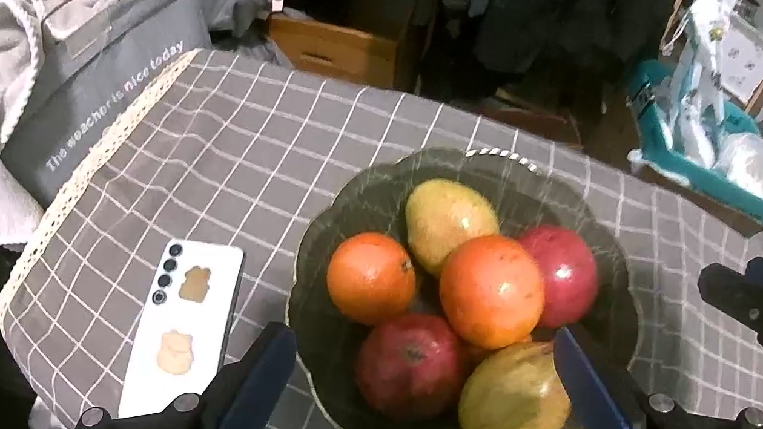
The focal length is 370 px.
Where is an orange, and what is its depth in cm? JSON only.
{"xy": [369, 270], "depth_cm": 22.4}
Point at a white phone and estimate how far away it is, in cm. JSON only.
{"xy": [184, 322], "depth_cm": 22.2}
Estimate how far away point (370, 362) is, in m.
0.194
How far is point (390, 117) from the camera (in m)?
0.350
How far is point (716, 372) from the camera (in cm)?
25.6
